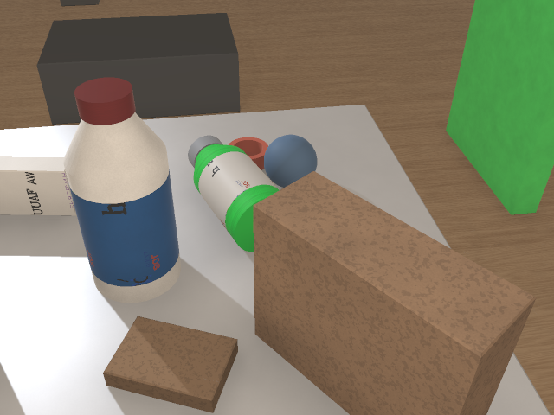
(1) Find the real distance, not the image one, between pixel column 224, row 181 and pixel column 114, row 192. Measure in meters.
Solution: 0.10 m
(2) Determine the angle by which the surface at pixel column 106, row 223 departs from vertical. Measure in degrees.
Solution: 0°
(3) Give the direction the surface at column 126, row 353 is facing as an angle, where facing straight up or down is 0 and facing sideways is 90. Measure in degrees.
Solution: 0°
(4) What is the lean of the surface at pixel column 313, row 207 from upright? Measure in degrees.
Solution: 90°
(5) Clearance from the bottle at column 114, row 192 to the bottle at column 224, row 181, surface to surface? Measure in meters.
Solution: 0.03 m
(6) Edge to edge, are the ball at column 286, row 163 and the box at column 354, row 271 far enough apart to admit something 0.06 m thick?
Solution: yes
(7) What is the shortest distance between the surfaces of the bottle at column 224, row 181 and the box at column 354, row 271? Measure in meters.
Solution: 0.05 m
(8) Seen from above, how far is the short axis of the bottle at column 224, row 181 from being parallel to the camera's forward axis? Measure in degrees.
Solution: 61°
